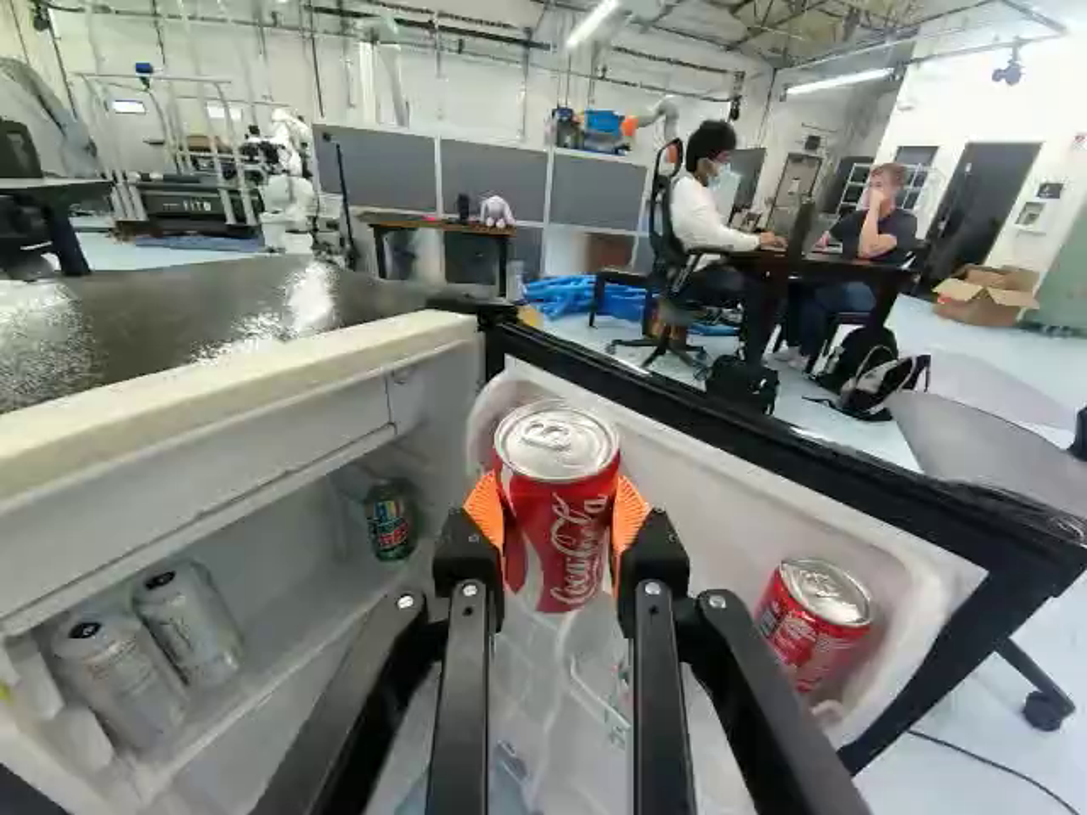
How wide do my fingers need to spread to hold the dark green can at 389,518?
My estimate is 7.4 centimeters.
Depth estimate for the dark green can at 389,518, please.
58.2 centimeters.
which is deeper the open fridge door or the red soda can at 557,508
I think the open fridge door.
